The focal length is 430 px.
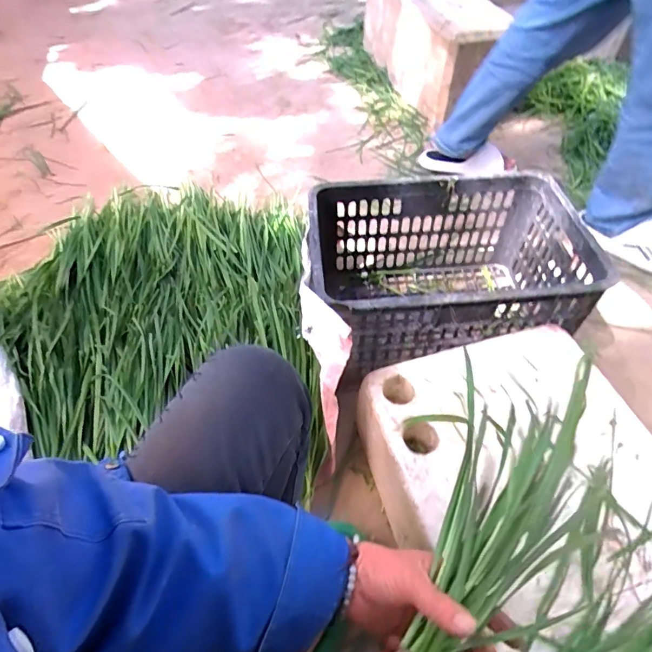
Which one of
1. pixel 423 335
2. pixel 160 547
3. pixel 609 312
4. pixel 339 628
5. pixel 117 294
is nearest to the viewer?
pixel 160 547

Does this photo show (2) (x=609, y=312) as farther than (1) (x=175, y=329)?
Yes

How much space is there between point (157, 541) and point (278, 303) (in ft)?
1.92

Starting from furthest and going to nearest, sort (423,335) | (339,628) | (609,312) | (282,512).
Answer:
(609,312) > (423,335) > (339,628) > (282,512)

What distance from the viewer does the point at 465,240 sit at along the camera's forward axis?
0.99 m

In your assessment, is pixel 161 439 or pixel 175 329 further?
pixel 175 329

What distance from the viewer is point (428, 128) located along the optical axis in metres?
1.46

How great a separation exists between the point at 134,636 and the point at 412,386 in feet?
1.60

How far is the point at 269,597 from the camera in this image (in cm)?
33.3

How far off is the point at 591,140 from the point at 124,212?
1360mm

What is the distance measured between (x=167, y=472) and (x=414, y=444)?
0.40m

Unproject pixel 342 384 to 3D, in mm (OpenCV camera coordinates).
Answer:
(32, 112, 829)

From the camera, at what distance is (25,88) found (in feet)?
4.97

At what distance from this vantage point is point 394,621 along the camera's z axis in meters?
0.37

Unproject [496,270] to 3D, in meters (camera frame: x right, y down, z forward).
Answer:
(0.417, -0.137, 1.047)

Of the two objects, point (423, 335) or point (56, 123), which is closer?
point (423, 335)

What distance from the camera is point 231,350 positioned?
448mm

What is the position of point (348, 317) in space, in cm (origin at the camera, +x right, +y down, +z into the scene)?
(3.6, -1.4, 69.0)

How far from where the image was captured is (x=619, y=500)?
0.55 m

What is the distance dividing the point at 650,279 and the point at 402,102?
102.2 centimetres

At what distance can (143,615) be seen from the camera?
27.8 cm

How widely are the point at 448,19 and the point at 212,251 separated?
1.12 m

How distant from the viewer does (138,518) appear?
29.6 centimetres
